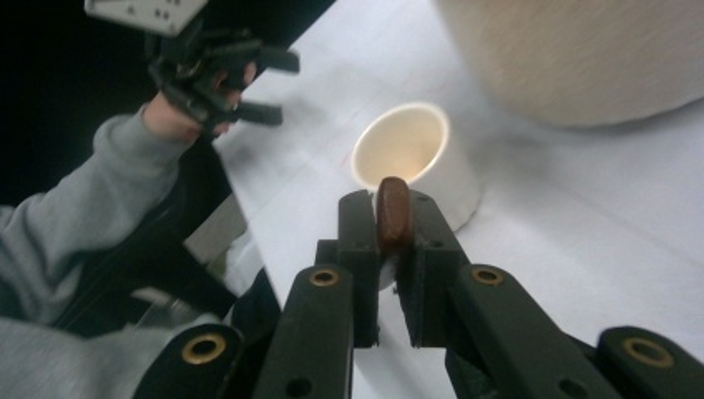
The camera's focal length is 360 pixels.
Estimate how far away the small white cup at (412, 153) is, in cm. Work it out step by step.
Physical span: about 7.7 cm
Edge pixels: (365, 131), (477, 183)
Apparent span = sqrt((477 - 365)^2 + (183 - 131)^2) = 123 px
Depth = focal length * physical span / apparent span = 360 * 7.7 / 123 = 22.5 cm
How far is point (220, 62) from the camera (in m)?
0.359
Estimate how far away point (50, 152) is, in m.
1.033
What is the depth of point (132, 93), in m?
1.046
